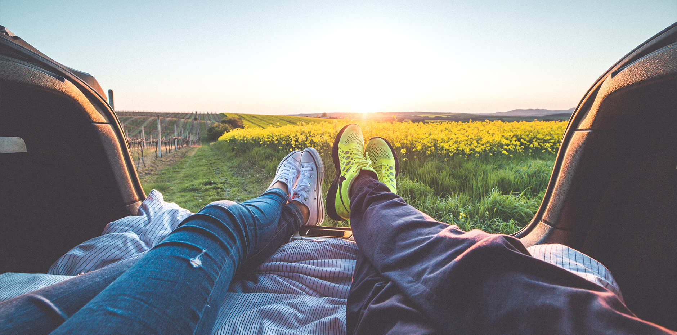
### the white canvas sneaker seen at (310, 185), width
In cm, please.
8.3 cm

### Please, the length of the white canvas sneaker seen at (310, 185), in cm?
23.0 cm

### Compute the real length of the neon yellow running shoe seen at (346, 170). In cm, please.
29.2 cm

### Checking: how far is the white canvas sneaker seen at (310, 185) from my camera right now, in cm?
82.8 cm

